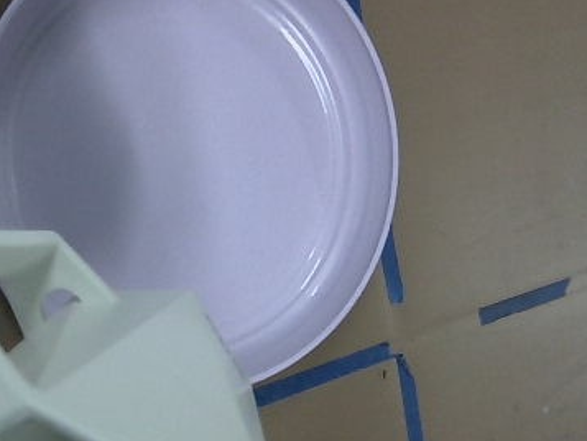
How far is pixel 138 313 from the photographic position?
0.173 metres

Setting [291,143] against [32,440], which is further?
[291,143]

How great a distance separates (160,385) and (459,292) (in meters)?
0.306

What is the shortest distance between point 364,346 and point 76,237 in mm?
164

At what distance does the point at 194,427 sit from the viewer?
0.481 ft

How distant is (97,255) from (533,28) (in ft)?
0.937

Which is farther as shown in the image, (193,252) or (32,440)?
(193,252)

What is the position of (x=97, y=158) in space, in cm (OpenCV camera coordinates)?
(-8.2, -2.6, 31.2)

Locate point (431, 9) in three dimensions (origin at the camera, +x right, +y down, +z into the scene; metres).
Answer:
(0.072, -0.111, 0.410)

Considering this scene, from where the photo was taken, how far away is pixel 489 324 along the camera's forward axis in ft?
1.449

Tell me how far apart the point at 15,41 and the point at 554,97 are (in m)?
0.314

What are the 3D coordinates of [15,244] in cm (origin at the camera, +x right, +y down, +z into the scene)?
(-6.8, 0.6, 18.2)

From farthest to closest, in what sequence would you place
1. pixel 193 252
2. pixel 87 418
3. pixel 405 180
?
pixel 405 180, pixel 193 252, pixel 87 418

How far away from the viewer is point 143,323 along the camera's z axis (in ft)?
0.524

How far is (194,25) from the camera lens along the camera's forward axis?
0.333 metres

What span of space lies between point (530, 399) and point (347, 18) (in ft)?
0.827

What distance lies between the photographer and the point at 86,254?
31.1 cm

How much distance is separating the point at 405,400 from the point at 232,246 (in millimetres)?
137

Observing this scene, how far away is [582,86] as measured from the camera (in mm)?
474

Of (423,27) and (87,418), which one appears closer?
(87,418)

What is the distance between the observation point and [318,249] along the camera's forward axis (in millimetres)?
370

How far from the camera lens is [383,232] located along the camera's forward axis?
0.366 meters

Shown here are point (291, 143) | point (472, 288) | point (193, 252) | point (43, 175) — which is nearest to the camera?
point (43, 175)
